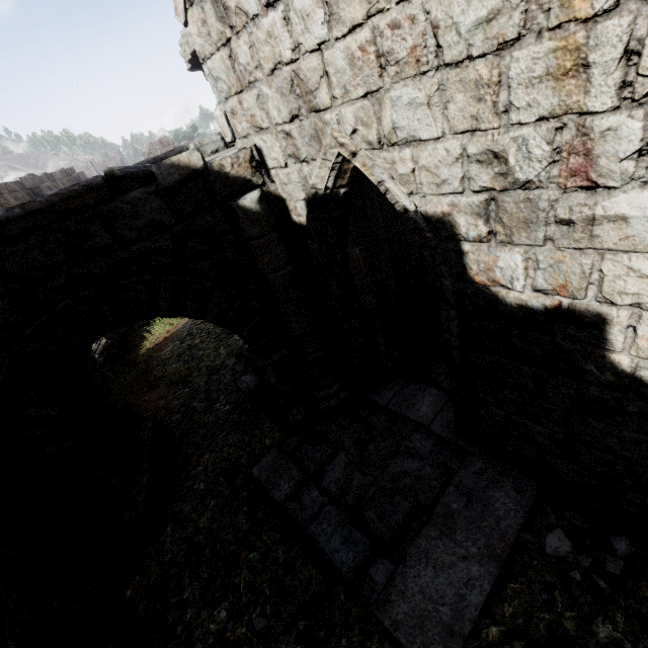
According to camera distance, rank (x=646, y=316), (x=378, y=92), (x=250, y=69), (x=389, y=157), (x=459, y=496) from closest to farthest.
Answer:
(x=646, y=316)
(x=378, y=92)
(x=389, y=157)
(x=250, y=69)
(x=459, y=496)

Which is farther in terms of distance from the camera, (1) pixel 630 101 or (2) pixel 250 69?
(2) pixel 250 69

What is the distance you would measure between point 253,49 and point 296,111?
696 mm

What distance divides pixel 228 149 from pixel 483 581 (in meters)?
6.53

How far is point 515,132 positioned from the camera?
209 centimetres

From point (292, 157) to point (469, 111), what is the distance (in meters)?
2.06

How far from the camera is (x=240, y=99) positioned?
3.73 m

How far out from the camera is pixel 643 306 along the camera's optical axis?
2.16m

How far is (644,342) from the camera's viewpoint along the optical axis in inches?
89.7

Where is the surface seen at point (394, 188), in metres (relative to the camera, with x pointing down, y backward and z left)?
(-1.21, -2.89, -0.63)

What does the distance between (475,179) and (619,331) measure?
1522 mm

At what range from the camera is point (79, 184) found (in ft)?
11.2

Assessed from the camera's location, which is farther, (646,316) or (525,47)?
(646,316)

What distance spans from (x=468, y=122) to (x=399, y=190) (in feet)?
2.48

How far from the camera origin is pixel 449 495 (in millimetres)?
4121

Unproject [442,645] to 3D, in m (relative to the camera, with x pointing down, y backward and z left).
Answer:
(3.09, -3.11, -1.14)

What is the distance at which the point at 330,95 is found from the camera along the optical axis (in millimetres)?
2875

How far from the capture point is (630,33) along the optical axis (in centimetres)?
155

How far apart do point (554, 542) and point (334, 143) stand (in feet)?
15.6

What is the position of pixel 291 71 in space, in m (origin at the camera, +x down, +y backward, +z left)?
(-2.35, -3.02, 0.31)

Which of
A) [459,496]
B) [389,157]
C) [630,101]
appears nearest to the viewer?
[630,101]

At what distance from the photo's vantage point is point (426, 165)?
8.64 ft

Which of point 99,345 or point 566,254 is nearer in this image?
point 566,254
